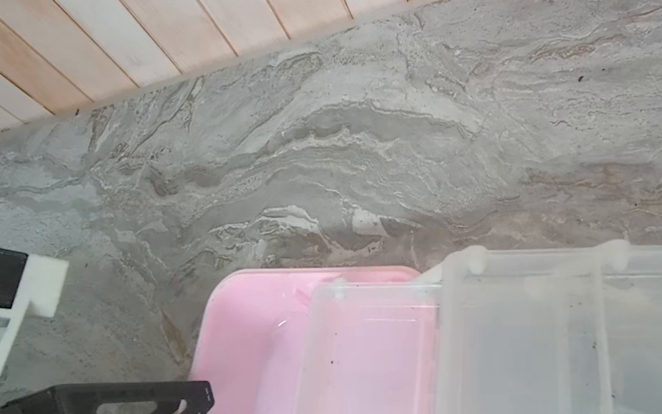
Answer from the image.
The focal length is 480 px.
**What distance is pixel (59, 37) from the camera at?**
60.2cm

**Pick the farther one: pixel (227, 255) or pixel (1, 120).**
pixel (1, 120)

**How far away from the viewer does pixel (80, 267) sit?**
51.6cm

